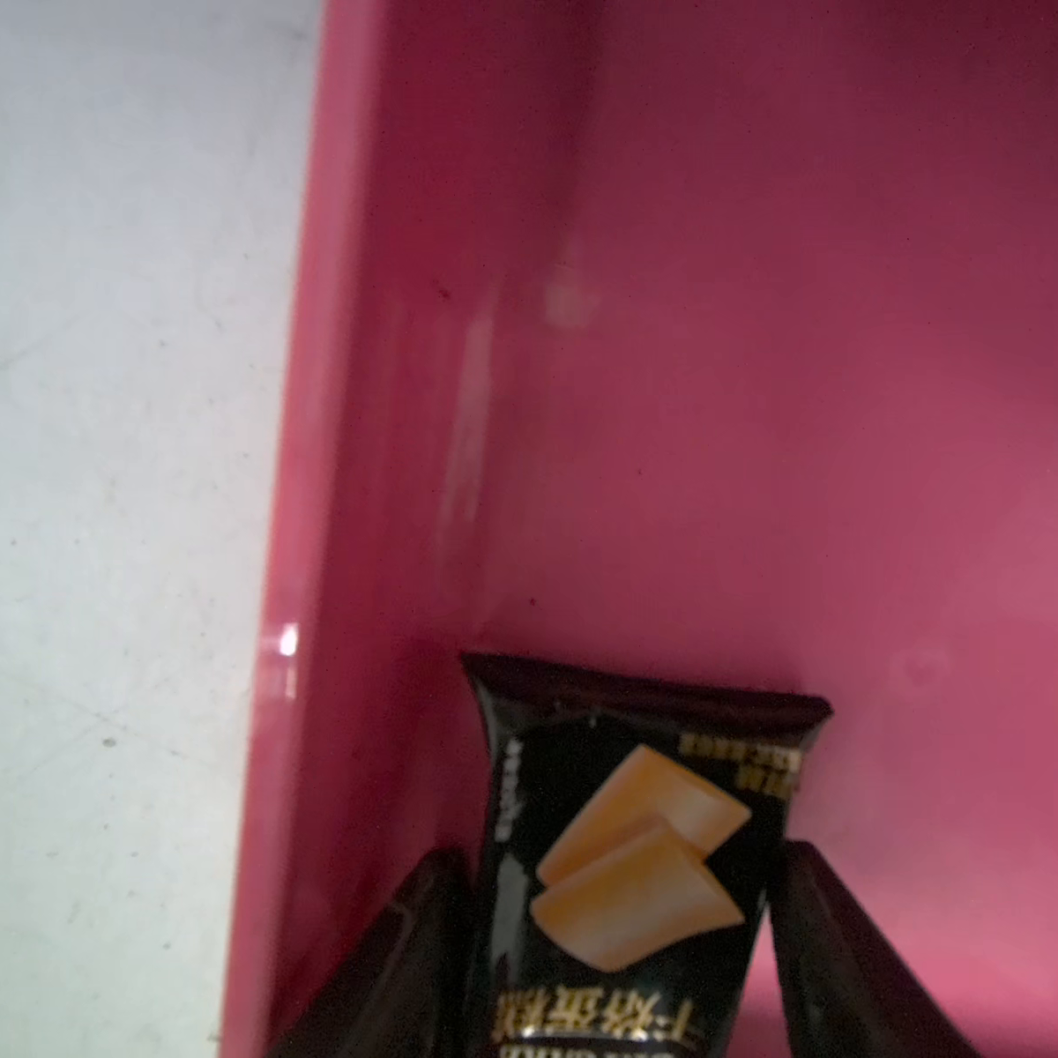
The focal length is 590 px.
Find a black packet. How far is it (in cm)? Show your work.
Location: (641, 773)
Endpoints: (480, 856), (776, 856)
Size in pixels = 776 - 480 = 296 px
Real size: about 3.8 cm
Depth = focal length * real size / size in pixels = 590 * 3.8 / 296 = 7.6 cm
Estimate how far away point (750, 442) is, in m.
0.090
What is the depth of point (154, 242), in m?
0.085
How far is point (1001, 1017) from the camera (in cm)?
11.4
